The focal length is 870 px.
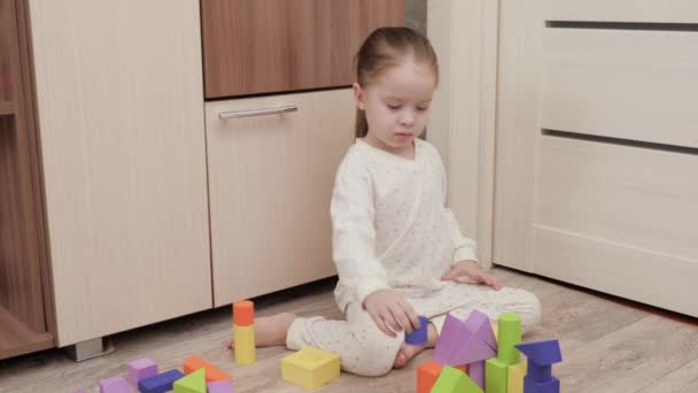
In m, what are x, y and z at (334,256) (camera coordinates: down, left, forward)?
(0.10, 0.02, 1.40)

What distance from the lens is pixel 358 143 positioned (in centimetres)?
151

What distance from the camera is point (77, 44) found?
1.31 metres

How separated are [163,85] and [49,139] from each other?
209 mm

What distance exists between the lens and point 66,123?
1323mm

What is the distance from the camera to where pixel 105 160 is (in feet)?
4.51

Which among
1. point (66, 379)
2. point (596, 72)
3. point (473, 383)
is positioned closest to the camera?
point (473, 383)

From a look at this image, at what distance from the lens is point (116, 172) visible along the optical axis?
1391 mm

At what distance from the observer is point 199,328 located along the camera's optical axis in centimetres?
159

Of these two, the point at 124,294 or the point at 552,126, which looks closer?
the point at 124,294

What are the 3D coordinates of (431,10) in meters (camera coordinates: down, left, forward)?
(-0.39, -0.17, 1.84)

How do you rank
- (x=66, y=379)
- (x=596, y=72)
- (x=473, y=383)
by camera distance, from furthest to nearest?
1. (x=596, y=72)
2. (x=66, y=379)
3. (x=473, y=383)

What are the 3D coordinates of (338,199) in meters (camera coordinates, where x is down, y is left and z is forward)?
(0.00, 0.02, 1.46)

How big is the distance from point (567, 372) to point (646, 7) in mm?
683

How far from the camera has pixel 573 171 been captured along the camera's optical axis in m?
1.76

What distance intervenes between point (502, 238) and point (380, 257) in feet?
1.60

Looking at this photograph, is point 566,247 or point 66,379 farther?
point 566,247

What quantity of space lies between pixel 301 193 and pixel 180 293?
30 cm

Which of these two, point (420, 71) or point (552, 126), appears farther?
point (552, 126)

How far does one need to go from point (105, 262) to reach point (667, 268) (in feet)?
3.35

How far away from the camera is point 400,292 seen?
60.6 inches

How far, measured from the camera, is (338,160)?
5.56ft

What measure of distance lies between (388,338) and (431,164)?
0.34 m
